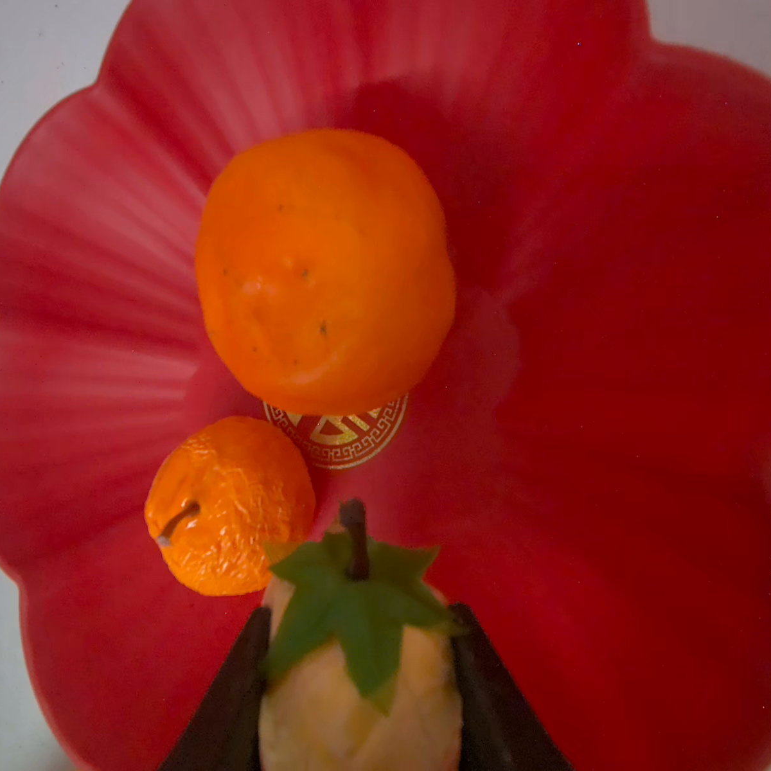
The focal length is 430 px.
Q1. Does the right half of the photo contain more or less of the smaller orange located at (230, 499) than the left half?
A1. Less

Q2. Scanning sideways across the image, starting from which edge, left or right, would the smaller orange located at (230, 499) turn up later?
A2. Right

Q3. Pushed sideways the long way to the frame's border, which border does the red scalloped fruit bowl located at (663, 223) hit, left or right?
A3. Left

